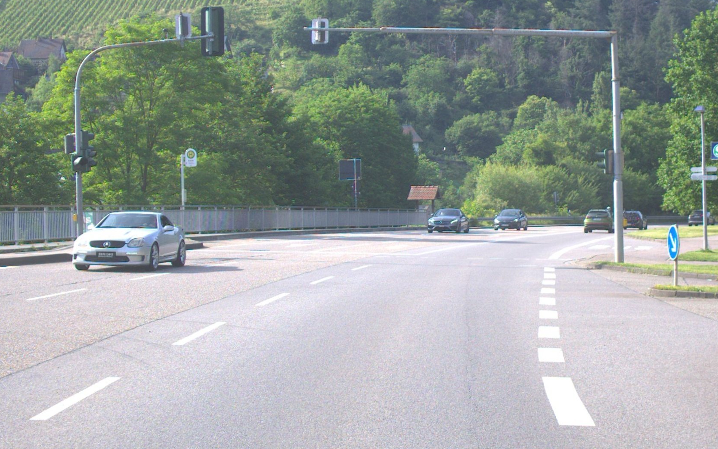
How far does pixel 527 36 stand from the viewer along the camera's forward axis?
3797cm

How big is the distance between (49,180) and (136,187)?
8785 mm

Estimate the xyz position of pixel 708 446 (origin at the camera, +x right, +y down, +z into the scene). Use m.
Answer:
(2.31, 1.46, 9.74)

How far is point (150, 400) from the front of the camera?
11.5 meters

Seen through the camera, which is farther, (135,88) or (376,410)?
(135,88)

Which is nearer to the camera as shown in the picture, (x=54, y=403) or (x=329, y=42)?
(x=54, y=403)

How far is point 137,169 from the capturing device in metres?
67.1

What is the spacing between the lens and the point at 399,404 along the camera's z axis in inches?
452

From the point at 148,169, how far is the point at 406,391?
200ft

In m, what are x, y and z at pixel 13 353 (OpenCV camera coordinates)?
(-3.42, 1.26, 14.63)

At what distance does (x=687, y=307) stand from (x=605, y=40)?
48.7 ft

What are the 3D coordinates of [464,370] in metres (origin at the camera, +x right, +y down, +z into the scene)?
(1.01, 1.38, 14.08)

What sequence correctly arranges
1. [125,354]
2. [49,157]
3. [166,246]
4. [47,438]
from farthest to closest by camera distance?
[49,157]
[166,246]
[125,354]
[47,438]

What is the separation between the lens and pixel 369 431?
10.1 m

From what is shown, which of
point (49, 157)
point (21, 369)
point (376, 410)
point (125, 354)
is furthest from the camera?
point (49, 157)

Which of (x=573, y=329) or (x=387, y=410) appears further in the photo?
(x=573, y=329)

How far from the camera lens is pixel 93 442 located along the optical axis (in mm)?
9452

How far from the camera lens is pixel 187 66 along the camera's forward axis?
66.5m

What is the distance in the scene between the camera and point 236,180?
261ft

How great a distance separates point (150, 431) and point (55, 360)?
4439 mm

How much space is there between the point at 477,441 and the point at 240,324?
9130 mm

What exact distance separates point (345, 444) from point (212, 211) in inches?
2108

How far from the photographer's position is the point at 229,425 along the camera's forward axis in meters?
10.2
